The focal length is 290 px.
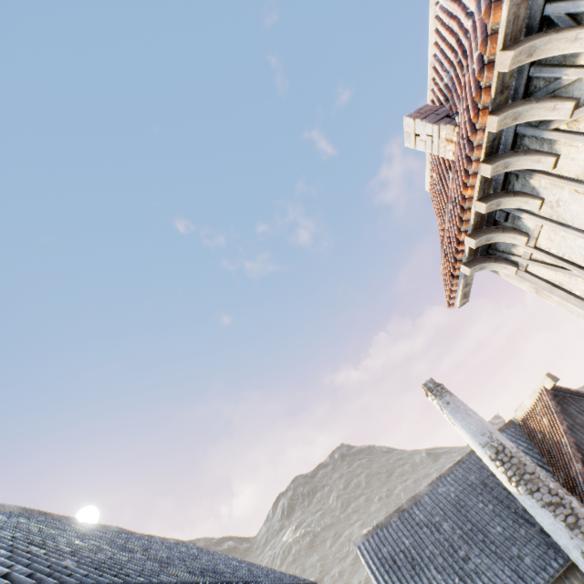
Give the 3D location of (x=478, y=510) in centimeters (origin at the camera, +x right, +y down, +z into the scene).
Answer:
(591, 692, 925)

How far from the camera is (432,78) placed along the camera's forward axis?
19.1 feet

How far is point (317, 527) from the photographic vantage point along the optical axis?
236 feet

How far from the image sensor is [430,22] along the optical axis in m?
5.28

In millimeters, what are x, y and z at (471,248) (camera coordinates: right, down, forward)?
(2603, -629, 4238)

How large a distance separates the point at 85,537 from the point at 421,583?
8869 millimetres

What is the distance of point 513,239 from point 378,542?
36.0ft

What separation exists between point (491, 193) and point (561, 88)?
45.4 inches

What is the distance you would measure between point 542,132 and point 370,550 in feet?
40.2

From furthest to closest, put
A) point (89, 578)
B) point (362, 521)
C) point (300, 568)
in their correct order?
point (362, 521) > point (300, 568) > point (89, 578)

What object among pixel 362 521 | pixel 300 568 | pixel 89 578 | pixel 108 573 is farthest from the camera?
pixel 362 521

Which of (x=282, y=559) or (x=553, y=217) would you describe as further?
(x=282, y=559)

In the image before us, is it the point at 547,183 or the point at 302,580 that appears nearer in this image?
the point at 547,183

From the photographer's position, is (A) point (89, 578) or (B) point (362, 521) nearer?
(A) point (89, 578)

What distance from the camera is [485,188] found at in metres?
3.58

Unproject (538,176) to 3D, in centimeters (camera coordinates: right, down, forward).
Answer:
(270, -126, 320)

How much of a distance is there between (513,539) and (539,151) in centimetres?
1041

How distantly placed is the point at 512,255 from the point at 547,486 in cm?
753

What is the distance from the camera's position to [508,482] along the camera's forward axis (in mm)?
8117

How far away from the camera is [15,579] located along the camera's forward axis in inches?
75.5

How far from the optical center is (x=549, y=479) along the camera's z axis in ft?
25.5

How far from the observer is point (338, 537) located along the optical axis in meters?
63.7

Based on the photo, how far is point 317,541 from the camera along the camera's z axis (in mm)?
66125
